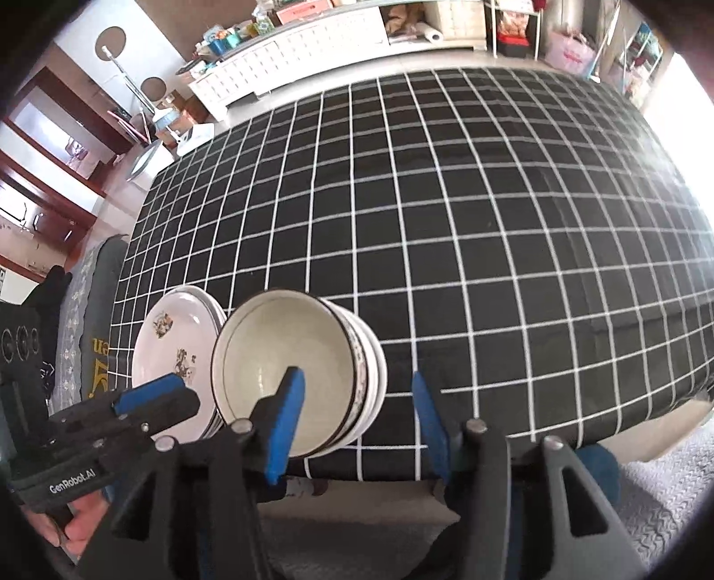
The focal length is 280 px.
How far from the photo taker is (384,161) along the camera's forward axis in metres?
0.292

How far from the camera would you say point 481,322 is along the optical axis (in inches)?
8.49

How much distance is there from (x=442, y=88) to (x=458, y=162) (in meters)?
0.180

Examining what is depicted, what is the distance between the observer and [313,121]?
353 millimetres

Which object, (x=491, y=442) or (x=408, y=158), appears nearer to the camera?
(x=491, y=442)

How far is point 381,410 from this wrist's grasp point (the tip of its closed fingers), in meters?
0.104

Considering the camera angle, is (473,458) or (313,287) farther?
(313,287)

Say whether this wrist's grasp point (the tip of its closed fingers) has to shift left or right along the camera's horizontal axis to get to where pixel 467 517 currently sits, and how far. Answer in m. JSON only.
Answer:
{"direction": "right", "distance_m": 0.024}

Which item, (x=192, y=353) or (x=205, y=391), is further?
(x=192, y=353)

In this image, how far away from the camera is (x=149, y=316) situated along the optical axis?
270 mm

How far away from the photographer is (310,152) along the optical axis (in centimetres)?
32.9

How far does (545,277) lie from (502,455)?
0.687 ft

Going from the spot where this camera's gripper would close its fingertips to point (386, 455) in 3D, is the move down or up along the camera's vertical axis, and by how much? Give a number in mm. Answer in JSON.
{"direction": "down", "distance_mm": 91}

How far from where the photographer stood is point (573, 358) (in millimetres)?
182

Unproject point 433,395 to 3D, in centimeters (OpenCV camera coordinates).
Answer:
(2.8, 3.4, 9.4)

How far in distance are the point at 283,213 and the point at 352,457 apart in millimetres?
273

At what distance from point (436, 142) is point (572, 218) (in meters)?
0.182

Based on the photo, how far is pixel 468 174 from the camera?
25.9cm

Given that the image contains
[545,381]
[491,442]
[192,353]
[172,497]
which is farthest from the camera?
[192,353]

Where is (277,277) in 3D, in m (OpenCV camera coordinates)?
(-0.086, -0.026, 0.282)

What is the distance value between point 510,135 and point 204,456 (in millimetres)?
403

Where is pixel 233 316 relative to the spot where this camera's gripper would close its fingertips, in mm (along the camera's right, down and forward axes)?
(-84, -27, 40)

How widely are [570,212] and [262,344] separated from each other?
321 mm

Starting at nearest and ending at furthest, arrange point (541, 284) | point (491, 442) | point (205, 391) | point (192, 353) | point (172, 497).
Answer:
point (172, 497)
point (491, 442)
point (541, 284)
point (205, 391)
point (192, 353)

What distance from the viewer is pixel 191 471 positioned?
0.201 feet

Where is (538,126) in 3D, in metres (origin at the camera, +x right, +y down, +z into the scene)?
(0.245, -0.239, 0.254)

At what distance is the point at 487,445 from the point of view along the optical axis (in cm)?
6.5
